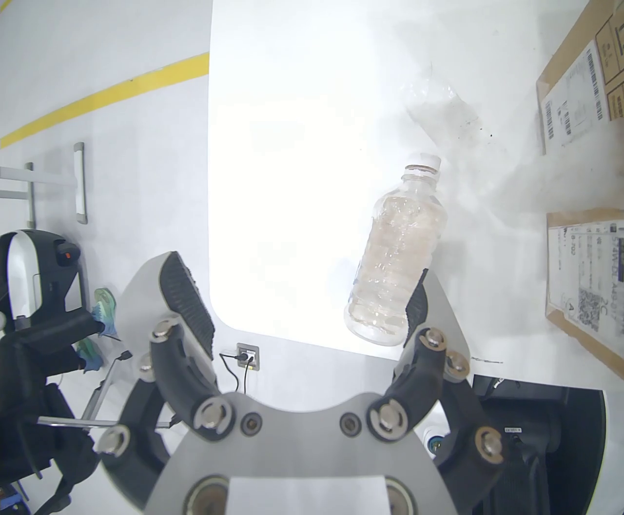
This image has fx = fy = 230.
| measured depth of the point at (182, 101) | 103.5 cm |
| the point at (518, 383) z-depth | 52.8 cm |
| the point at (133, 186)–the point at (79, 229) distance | 56.1 cm |
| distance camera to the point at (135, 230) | 119.7 cm |
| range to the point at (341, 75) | 25.8 cm |
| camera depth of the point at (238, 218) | 32.0 cm |
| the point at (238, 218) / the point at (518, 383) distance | 74.1 cm |
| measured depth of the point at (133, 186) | 117.3 cm |
